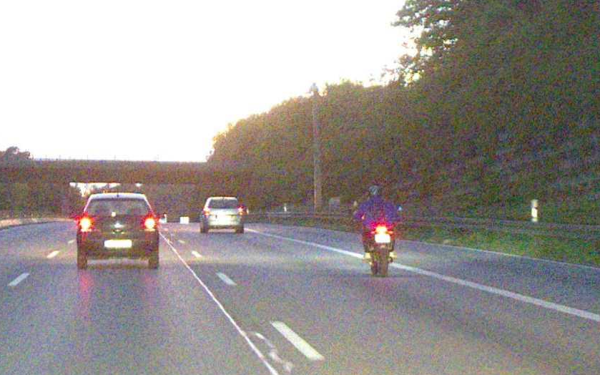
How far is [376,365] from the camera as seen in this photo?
20.2m

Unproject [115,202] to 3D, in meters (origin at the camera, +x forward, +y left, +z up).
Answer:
(45.76, 3.45, -0.29)

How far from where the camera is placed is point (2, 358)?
68.2 feet

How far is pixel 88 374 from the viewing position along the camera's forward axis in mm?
19100

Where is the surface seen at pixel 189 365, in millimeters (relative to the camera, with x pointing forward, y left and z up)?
(20005, 906, -1441)

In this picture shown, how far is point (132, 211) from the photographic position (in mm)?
45783

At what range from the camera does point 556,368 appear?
797 inches

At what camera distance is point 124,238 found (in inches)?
1780

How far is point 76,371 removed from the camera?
19.6m

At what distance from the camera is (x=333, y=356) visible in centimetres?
2156

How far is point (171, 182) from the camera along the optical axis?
45708mm
